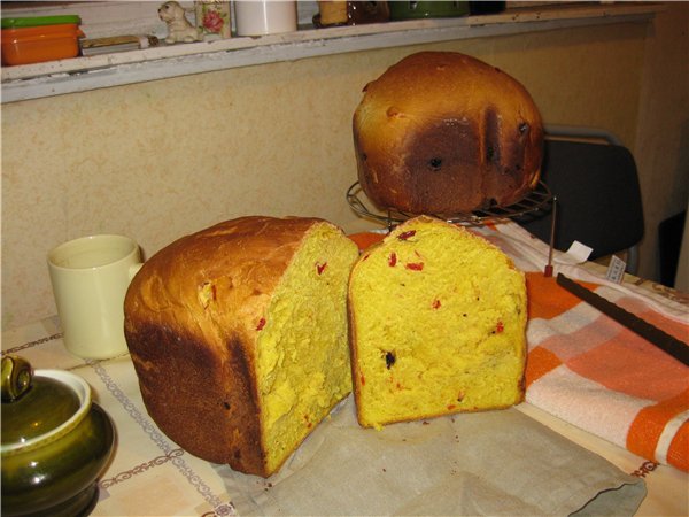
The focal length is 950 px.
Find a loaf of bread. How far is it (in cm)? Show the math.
Position in the image: (244, 337)
Opposite edges: (204, 458), (283, 220)
Apparent size = √((283 − 204)² + (458 − 220)²) = 251 px
Physical size ≈ 17.4 cm
Distance = focal length × physical size ÷ apparent size = 950 × 17.4 ÷ 251 = 65.9 cm
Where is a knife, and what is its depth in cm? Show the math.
Position in the image: (628, 321)
Opposite edges: (557, 277), (688, 356)
Apparent size = √((688 − 557)² + (356 − 277)²) = 153 px
Physical size ≈ 12.2 cm
Distance = focal length × physical size ÷ apparent size = 950 × 12.2 ÷ 153 = 75.8 cm
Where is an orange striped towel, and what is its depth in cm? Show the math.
Position in the image: (598, 356)
Opposite edges: (474, 228), (688, 469)
Apparent size = √((688 − 474)² + (469 − 228)²) = 322 px
Physical size ≈ 24.7 cm
Distance = focal length × physical size ÷ apparent size = 950 × 24.7 ÷ 322 = 72.9 cm
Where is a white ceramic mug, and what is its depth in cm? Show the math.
Position in the image: (93, 292)
Opposite edges: (90, 357), (95, 236)
Apparent size = √((95 − 90)² + (357 − 236)²) = 121 px
Physical size ≈ 9.7 cm
Distance = focal length × physical size ÷ apparent size = 950 × 9.7 ÷ 121 = 76.2 cm
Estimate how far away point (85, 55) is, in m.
0.804
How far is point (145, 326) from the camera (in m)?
0.664
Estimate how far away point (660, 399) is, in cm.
69.0
